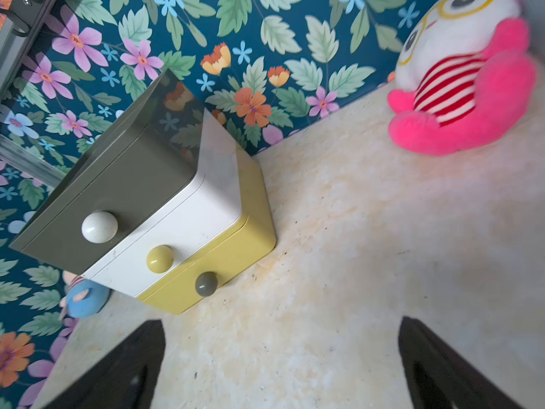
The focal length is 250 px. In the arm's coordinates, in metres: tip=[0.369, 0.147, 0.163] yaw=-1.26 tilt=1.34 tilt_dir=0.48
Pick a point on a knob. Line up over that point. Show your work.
Knob: at (100, 225)
Spot straight below the gripper: (399, 402)
Gap right in the picture ~ -0.183 m
Gap up in the picture ~ 0.116 m
Picture right, in the arm's axes = (cos(yaw), sin(yaw)) = (cos(-1.26), sin(-1.26)) = (0.306, -0.952)
Picture up, in the arm's axes = (-sin(yaw), cos(yaw)) = (0.952, 0.306)
Move = gap right * picture right + gap up * picture up = -0.183 * (0.306, -0.952) + 0.116 * (0.952, 0.306) = (0.054, 0.210) m
New position = tip + move = (0.369, 0.147) + (0.054, 0.210) = (0.423, 0.357) m
Distance to move = sqrt(0.054**2 + 0.210**2) = 0.217 m
Lined up before the move (within 0.02 m)? 0.217 >= 0.02, so no
